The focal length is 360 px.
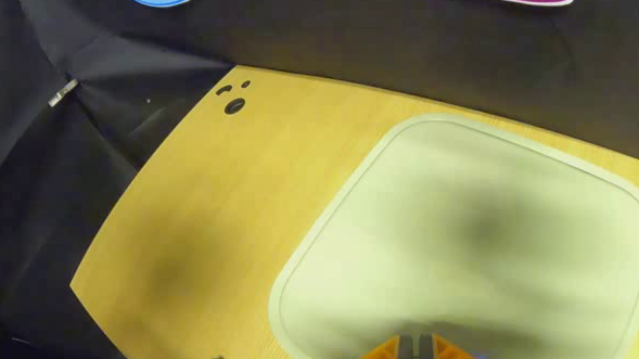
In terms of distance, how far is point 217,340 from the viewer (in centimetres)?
48.5

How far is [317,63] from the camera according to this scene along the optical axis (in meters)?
0.630

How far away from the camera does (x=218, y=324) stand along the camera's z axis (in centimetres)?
50.0

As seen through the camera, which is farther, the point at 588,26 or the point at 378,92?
the point at 378,92

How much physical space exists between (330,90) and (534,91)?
1.401ft

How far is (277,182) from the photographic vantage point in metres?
0.618

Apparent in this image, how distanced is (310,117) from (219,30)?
0.279 metres

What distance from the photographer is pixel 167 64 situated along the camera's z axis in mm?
877

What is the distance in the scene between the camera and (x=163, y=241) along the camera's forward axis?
63.9 cm

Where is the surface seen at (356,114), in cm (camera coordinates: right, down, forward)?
(6.6, -13.8, 64.9)

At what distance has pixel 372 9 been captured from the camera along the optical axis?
1.250ft

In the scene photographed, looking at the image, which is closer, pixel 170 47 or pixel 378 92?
pixel 378 92

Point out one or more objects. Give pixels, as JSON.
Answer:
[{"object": "lid", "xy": [476, 248]}]

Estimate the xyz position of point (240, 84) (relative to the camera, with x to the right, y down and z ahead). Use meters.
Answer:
(-0.210, -0.269, 0.847)

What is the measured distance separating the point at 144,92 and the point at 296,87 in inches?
21.15

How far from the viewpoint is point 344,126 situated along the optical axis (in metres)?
0.642

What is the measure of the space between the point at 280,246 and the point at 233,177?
0.658 ft

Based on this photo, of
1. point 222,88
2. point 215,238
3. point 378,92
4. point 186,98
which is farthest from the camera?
point 186,98
